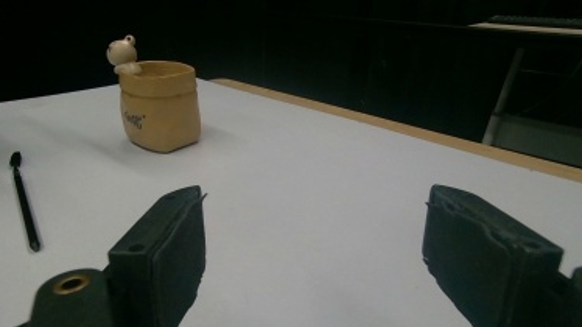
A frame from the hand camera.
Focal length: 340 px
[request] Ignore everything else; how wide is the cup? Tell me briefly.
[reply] Roughly 3.0 inches.
